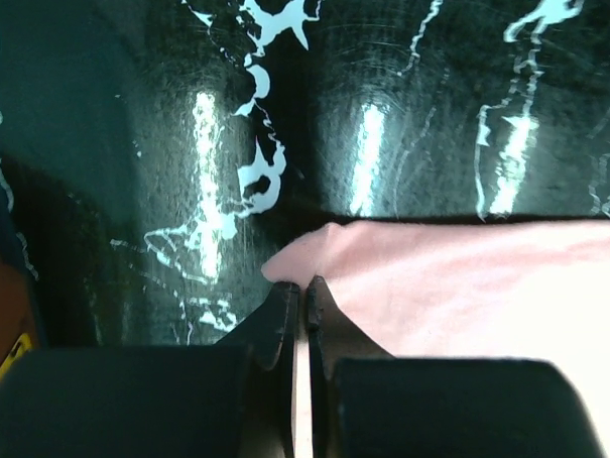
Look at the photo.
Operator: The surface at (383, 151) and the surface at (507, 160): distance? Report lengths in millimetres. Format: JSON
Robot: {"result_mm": 46}
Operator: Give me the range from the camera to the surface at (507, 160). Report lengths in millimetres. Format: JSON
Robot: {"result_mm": 141}
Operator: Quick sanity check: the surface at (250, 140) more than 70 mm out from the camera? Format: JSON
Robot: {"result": true}
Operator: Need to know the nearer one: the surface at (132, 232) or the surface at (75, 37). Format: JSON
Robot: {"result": "surface at (75, 37)"}
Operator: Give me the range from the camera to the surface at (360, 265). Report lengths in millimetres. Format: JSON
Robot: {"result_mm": 155}
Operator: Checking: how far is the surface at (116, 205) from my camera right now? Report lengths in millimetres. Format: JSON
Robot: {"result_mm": 142}
